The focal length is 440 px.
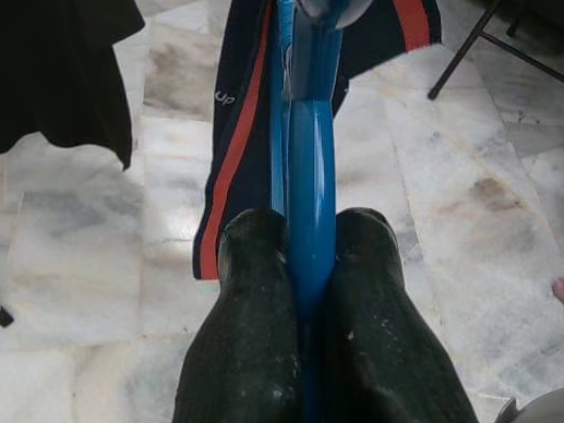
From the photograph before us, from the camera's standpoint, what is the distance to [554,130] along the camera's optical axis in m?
1.134

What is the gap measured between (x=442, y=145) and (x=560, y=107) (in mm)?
377

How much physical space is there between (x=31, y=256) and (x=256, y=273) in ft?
2.935

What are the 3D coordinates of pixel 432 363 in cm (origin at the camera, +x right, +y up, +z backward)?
(2.1, -2.1, -6.1)

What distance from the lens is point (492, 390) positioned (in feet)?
2.522

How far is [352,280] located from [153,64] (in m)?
1.168

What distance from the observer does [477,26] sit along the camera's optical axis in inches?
41.35

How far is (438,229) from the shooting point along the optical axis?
0.951m

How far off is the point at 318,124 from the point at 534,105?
1.297 metres

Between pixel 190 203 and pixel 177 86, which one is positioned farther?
pixel 177 86

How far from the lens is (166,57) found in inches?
44.79

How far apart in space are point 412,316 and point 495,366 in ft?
2.826

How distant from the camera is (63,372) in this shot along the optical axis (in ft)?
2.350

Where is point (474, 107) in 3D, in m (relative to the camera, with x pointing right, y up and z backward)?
(0.494, 0.267, -1.146)

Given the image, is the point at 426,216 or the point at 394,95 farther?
the point at 394,95

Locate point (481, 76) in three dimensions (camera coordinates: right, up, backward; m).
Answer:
(0.539, 0.363, -1.206)

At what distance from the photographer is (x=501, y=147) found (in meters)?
1.084

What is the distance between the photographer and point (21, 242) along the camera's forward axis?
834 mm

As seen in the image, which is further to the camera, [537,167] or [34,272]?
[537,167]

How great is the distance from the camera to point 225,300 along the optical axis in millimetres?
69

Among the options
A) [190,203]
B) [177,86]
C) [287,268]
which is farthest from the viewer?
[177,86]

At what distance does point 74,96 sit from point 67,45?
0.417 ft

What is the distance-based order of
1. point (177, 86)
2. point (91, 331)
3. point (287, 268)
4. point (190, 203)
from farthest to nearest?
point (177, 86) → point (190, 203) → point (91, 331) → point (287, 268)
